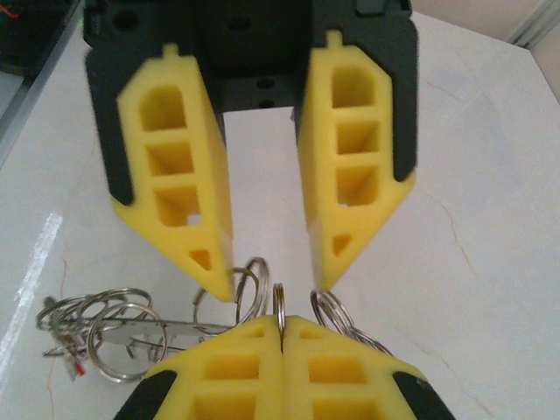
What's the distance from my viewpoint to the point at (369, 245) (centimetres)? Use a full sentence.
The point at (369, 245) appears at a camera distance of 32cm.

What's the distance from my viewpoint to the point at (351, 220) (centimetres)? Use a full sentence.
The point at (351, 220) appears at a camera distance of 9cm.

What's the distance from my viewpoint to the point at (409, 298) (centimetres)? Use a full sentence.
The point at (409, 298) appears at a camera distance of 30cm.

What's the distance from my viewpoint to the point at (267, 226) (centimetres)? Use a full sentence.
The point at (267, 226) appears at a camera distance of 30cm.

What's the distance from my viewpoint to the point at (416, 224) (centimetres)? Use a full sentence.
The point at (416, 224) appears at a camera distance of 35cm.

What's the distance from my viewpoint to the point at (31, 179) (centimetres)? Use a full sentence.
The point at (31, 179) appears at a camera distance of 26cm.

